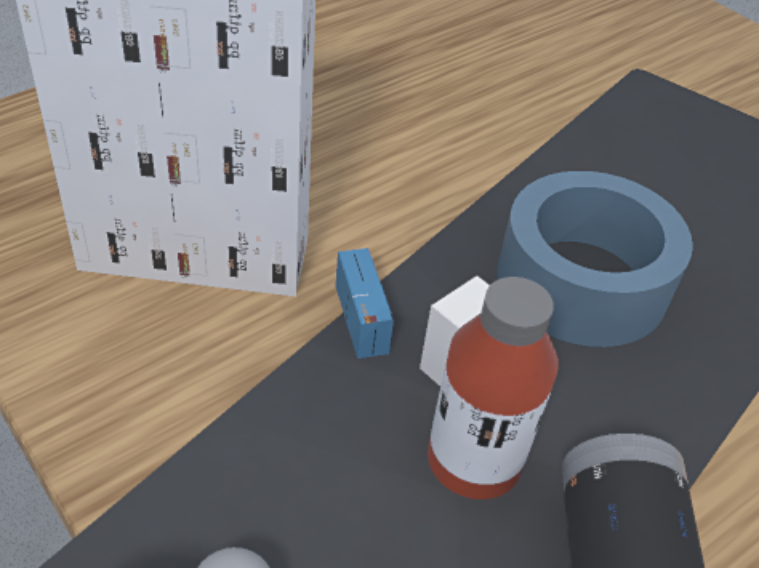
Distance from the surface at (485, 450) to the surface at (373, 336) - 4.3 inches
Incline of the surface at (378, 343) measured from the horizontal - 90°
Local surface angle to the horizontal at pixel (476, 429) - 90°
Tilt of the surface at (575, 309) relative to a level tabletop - 90°
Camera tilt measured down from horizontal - 46°
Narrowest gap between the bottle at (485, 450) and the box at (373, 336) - 2.2 inches
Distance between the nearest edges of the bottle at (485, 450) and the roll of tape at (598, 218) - 3.1 inches
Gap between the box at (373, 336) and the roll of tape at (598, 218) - 3.3 inches
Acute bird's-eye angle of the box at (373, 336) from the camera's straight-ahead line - 19°
